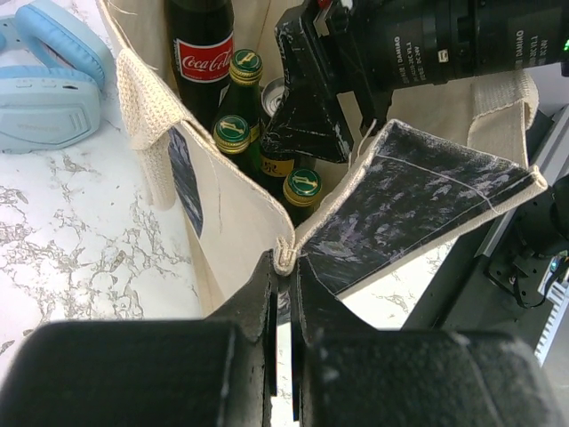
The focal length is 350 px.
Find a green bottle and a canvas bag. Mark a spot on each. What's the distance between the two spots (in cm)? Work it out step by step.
Green bottle: pixel (242, 100), depth ≈ 30.8 cm
Canvas bag: pixel (445, 168), depth ≈ 15.4 cm
Gap in the image plane ≈ 13.8 cm
Depth gap = 30.8 - 15.4 = 15.4 cm
Total distance = √(gap in the image plane² + depth gap²) = √(13.8² + 15.4²) = 20.7 cm
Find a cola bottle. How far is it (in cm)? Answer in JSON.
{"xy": [200, 24], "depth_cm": 29.4}
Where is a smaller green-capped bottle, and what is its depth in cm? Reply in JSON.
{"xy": [303, 182], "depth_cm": 25.5}
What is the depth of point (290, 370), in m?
0.05
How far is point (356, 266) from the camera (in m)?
0.28
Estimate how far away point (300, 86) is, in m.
0.22
